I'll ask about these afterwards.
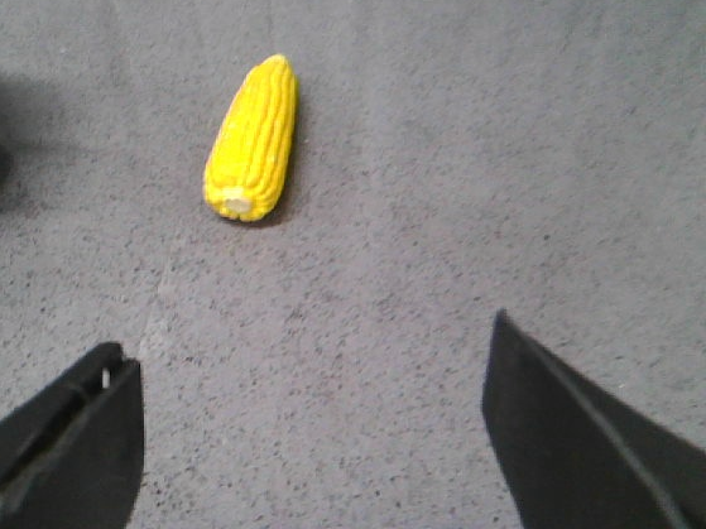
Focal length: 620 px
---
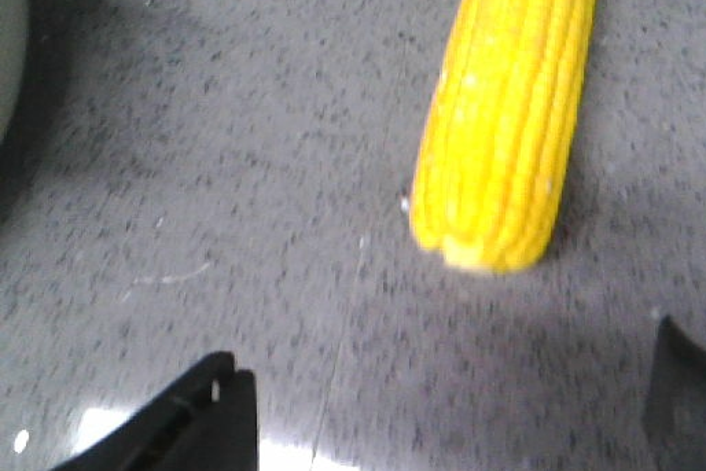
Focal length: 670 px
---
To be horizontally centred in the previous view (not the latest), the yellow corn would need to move right.
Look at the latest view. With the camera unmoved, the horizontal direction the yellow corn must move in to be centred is left.
